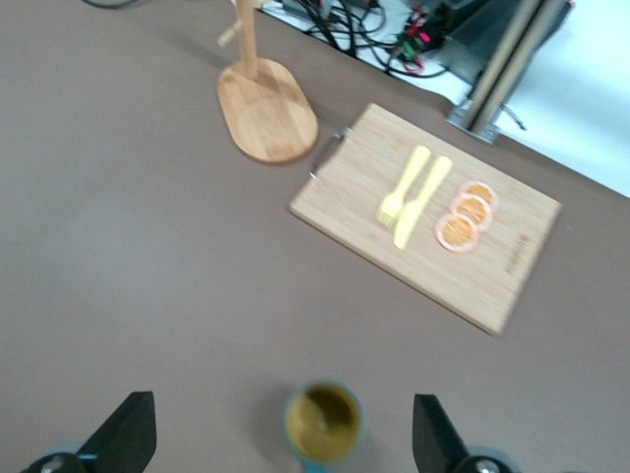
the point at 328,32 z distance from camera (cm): 79.2
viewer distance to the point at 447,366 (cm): 55.9
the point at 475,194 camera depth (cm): 65.1
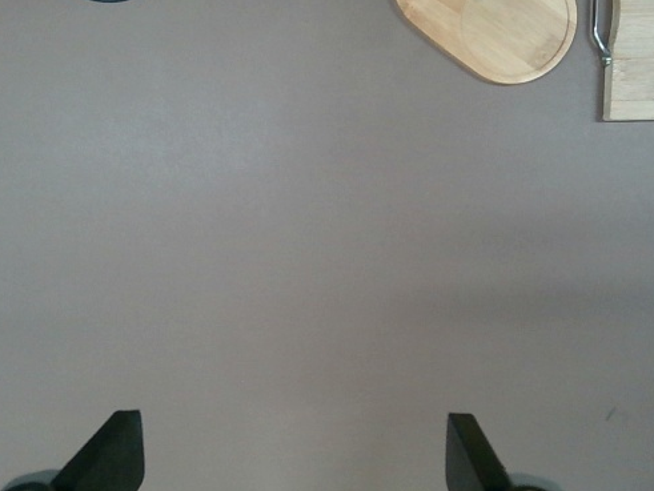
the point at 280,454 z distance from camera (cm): 66.1
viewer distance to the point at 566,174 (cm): 60.1
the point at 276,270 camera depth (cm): 62.9
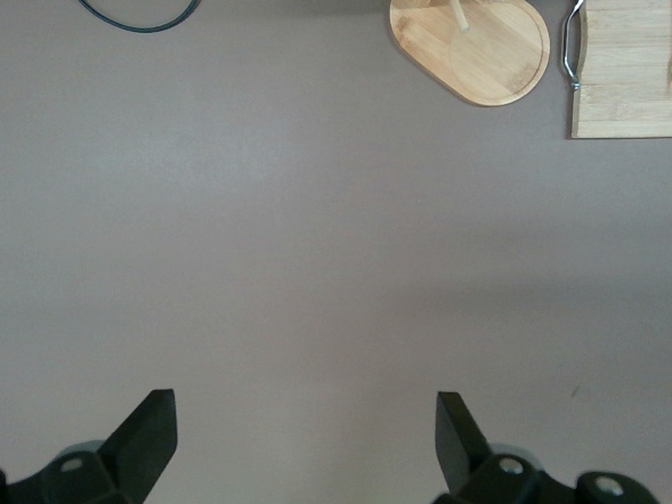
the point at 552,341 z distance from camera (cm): 62.9
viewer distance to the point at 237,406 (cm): 66.0
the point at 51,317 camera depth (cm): 64.8
